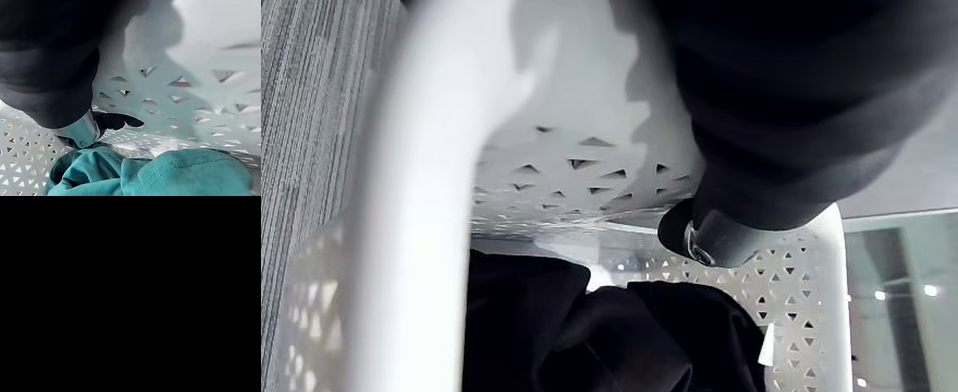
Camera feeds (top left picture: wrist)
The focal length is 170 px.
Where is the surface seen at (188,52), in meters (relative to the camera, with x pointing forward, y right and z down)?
(0.056, 0.018, -0.014)

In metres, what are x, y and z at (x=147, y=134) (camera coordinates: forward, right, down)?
(0.131, 0.013, 0.027)

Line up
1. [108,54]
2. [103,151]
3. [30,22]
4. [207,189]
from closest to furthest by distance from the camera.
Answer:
[30,22] → [108,54] → [207,189] → [103,151]

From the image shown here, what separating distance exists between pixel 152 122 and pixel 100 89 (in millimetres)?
40

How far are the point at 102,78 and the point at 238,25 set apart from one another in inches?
2.03

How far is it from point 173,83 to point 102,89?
0.03 meters

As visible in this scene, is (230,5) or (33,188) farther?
(33,188)

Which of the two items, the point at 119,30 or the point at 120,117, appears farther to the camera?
the point at 120,117

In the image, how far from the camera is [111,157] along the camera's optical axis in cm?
18.2

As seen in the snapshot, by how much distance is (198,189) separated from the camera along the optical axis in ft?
0.31

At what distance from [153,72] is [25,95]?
4.7cm

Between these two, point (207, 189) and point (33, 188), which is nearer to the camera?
point (207, 189)

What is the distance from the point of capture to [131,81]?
7.6 centimetres

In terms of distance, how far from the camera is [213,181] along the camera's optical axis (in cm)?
9.8

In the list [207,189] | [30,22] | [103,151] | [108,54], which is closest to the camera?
[30,22]

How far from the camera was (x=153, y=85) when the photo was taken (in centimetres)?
7.4

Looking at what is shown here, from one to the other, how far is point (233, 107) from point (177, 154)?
5.1 centimetres

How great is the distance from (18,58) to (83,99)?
0.03 m

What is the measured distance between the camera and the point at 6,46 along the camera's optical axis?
4.2cm

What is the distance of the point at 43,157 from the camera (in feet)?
0.71

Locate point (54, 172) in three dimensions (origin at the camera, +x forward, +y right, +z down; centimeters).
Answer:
(20.6, -9.6, 9.4)

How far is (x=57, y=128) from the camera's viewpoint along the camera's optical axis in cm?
7.3

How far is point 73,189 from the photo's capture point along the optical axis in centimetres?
15.9
